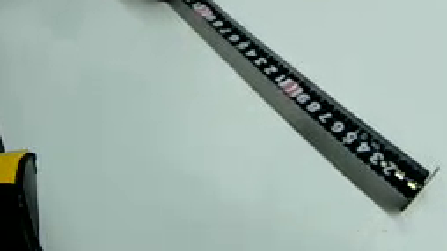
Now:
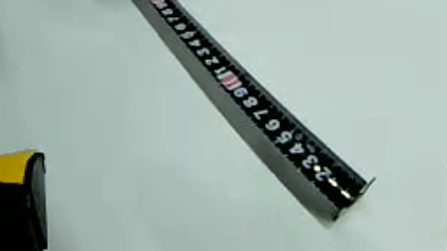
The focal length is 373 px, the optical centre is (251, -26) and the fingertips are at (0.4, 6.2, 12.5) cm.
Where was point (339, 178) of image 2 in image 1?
[404, 171]
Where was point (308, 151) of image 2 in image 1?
[374, 149]
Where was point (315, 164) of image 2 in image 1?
[382, 160]
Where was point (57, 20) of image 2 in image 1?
[95, 33]
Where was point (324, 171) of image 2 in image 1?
[390, 165]
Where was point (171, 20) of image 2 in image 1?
[223, 31]
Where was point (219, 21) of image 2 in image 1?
[265, 30]
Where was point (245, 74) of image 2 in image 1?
[305, 81]
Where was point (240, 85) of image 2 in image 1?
[301, 91]
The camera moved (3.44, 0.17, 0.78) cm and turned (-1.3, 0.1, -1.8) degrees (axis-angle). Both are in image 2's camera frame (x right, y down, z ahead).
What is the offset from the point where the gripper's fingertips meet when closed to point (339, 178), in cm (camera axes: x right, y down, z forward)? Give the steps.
Same point in image 1: (404, 171)
Lens distortion: too large to triangulate
Depth ≈ 16.4 cm
Right of the camera ≈ 4.4 cm
Down from the camera ≈ 10.3 cm
Offset = (right, down, depth) - fingertips = (4.4, 10.3, 16.4) - (0.4, 6.2, 12.5) = (4.0, 4.1, 3.9) cm
Would the fingertips close on that exact spot? no
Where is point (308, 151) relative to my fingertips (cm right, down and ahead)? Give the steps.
Same point in image 1: (374, 149)
Lens distortion: too large to triangulate
Depth ≈ 17.8 cm
Right of the camera ≈ 3.0 cm
Down from the camera ≈ 9.3 cm
Offset = (right, down, depth) - fingertips = (3.0, 9.3, 17.8) - (0.4, 6.2, 12.5) = (2.6, 3.1, 5.3) cm
Would the fingertips close on that exact spot? no
